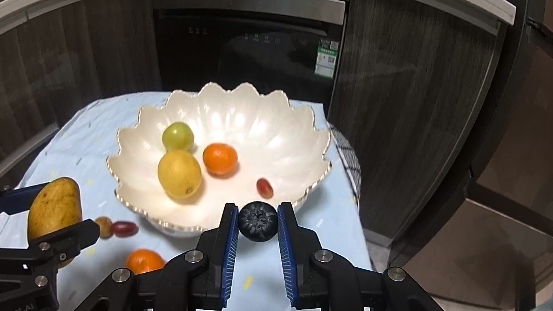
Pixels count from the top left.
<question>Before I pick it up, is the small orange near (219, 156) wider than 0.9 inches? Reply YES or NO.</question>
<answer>YES</answer>
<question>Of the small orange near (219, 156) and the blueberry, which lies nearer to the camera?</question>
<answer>the blueberry</answer>
